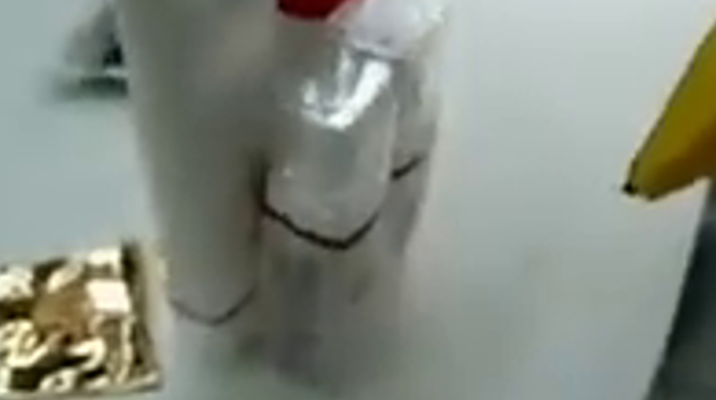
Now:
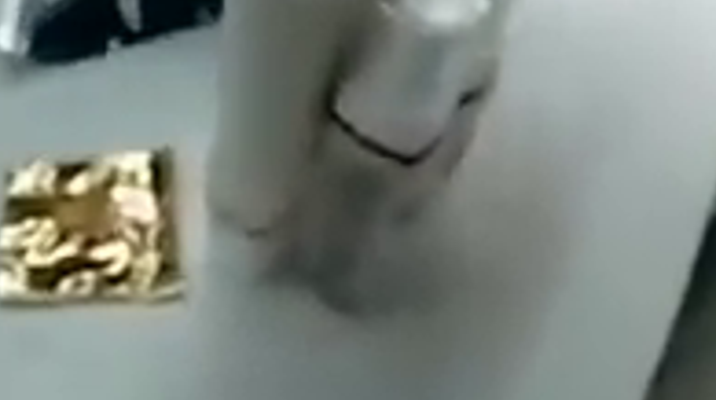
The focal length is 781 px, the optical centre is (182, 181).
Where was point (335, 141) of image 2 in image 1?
[271, 229]
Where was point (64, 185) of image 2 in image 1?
[40, 285]
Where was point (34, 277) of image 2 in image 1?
[17, 378]
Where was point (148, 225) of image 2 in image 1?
[122, 318]
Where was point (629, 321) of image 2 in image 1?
[615, 353]
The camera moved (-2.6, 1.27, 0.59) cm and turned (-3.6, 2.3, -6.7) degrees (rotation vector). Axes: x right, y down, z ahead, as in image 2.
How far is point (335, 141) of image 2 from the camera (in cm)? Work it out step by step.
Same point in image 1: (271, 229)
Lens distortion: small
Without the rotation = (271, 229) rotated by (3.6, -2.3, 6.7) degrees = (236, 188)
Shift in x = 236 − 335 = -99 px
Pixels from centre = 236 − 182 = 54 px
Depth = (focal length × move right − pixels from centre × move ahead) / shift = (781 × (-2.6) − 54 × 0.59) / (-99) = (-2030.6 − 31.86) / (-99) = -2062.46 / (-99) = 20.8 cm
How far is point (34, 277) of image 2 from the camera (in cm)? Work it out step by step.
Same point in image 1: (17, 378)
Lens distortion: too large to triangulate
Estimated depth ≈ 26.1 cm
